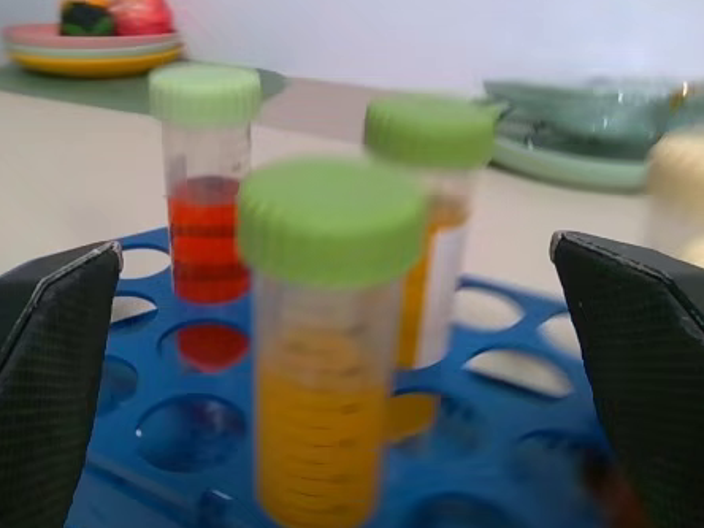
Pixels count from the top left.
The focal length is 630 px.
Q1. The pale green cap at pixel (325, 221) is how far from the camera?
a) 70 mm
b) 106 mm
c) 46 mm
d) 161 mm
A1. b

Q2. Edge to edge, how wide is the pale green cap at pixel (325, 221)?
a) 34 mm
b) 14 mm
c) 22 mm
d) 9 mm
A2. a

